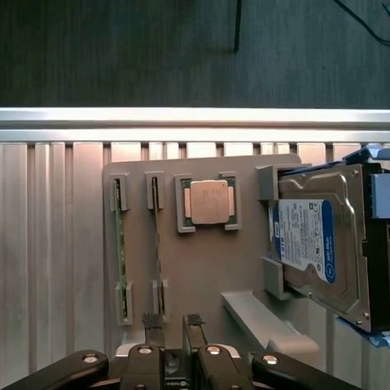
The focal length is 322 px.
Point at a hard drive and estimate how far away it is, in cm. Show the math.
Location: (321, 243)
Endpoints: (336, 164), (336, 313)
Size in the image = 313 − 164 = 149 px
Physical size ≈ 10.2 cm
Depth = focal length × physical size ÷ size in the image = 322 × 10.2 ÷ 149 = 22.0 cm
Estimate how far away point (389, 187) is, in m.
0.18
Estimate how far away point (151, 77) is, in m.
1.20
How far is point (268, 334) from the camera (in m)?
0.23
